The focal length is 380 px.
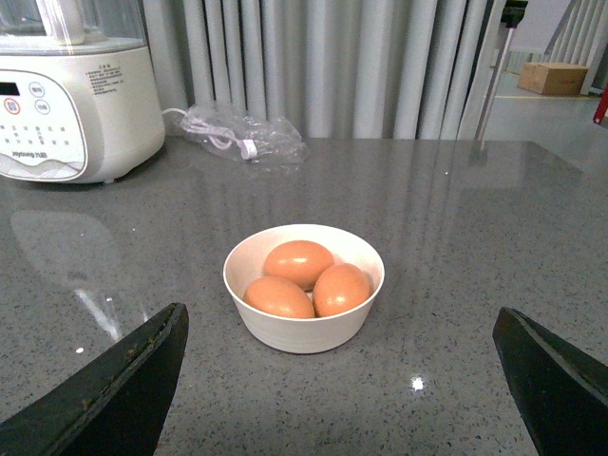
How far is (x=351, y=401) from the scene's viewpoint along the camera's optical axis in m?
0.236

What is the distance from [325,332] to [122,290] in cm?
19.3

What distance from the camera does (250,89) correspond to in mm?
676

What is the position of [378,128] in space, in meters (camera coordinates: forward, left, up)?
(0.726, -0.142, 0.200)

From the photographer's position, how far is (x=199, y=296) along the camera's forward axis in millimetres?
322

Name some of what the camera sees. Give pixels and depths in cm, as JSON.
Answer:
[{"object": "white bowl", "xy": [304, 332], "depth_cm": 24.4}]

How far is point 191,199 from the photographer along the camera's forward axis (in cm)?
48.3

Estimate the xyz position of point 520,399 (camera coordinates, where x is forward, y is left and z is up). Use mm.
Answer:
(90, -52, -40)

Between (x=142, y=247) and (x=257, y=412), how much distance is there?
230 mm

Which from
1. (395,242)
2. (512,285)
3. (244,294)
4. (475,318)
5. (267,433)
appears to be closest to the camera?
(267,433)

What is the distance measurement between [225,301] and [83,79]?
32.4 centimetres

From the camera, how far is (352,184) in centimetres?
53.0

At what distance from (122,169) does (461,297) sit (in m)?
0.450

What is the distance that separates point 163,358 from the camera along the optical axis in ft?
0.281

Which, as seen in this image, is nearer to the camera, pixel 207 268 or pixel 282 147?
pixel 207 268

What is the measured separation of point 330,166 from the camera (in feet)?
1.940

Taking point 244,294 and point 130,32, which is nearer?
point 244,294

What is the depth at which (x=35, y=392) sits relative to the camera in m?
0.241
